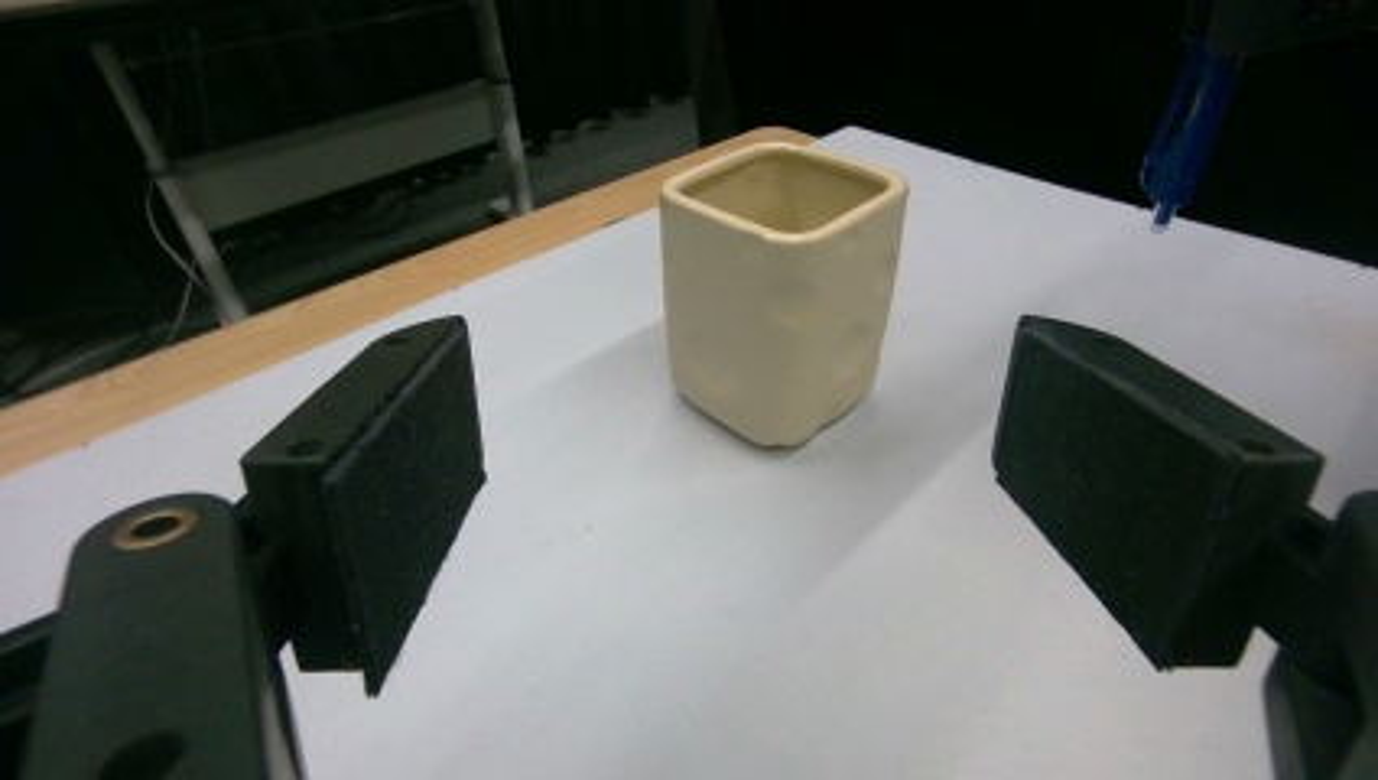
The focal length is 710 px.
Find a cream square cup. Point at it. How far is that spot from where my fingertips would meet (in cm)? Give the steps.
Where the fingertips would meet: pixel (720, 360), depth ≈ 10.8 cm
Cream square cup: pixel (781, 261), depth ≈ 25.3 cm
Forward = object depth - fingertip depth = 25.3 - 10.8 = 14.5 cm
Right of the fingertips ≈ 2.8 cm
Down from the fingertips ≈ -4.2 cm
Total distance = √(forward² + right² + down²) = √(14.5² + 2.8² + (-4.2)²) = 15.4 cm
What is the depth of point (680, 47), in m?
2.55
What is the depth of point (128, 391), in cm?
40.1
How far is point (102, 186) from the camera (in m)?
1.42
